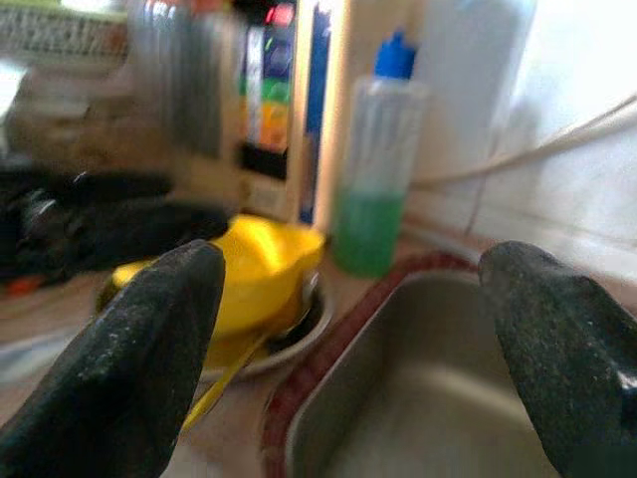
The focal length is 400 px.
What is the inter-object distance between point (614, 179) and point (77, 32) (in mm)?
512

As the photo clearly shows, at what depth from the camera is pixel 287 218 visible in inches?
15.96

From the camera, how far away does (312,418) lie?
0.266 m

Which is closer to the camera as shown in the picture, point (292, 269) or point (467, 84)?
point (292, 269)

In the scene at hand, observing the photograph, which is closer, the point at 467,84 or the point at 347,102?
the point at 347,102

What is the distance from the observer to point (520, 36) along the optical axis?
41.0cm

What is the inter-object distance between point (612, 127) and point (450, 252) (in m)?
0.197

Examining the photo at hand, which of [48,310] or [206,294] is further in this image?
[48,310]

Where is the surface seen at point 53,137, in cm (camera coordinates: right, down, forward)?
(-22.1, -7.9, 33.4)

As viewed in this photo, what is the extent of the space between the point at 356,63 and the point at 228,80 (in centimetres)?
12.0

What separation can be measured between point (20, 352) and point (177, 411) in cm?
25.3

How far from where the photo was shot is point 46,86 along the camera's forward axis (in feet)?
1.069

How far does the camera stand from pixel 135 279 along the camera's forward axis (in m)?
0.075

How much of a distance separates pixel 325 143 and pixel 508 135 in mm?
224

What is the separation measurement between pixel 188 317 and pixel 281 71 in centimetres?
31.7

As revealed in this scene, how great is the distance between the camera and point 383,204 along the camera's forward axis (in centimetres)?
34.7

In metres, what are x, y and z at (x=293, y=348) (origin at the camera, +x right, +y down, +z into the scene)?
(-0.015, 0.070, 0.244)

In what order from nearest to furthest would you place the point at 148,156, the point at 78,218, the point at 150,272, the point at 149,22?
the point at 150,272, the point at 78,218, the point at 149,22, the point at 148,156

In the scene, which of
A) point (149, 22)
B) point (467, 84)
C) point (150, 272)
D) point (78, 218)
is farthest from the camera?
point (467, 84)

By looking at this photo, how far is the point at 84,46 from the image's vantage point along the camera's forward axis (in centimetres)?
32.8

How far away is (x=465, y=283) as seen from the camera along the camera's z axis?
42.7cm

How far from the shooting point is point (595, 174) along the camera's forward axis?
41.3 centimetres

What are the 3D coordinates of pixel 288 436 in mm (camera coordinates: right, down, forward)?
(-17, 118, 232)
